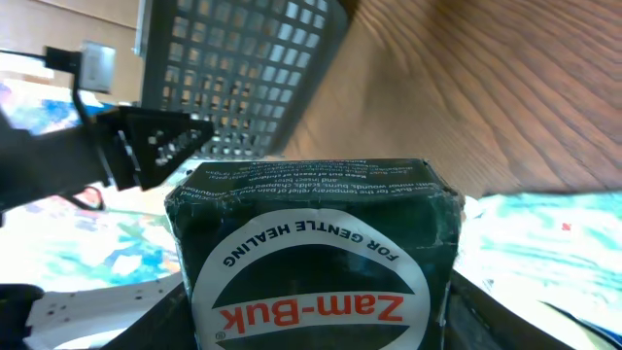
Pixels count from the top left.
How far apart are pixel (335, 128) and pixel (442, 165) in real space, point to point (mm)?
About 211 mm.

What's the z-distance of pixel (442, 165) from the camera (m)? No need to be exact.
About 0.30 m.

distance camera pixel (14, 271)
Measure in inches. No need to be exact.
About 40 in.

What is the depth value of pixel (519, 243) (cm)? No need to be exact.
About 20 cm.

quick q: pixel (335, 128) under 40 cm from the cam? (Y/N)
N.

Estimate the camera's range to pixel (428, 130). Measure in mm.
About 322 mm.

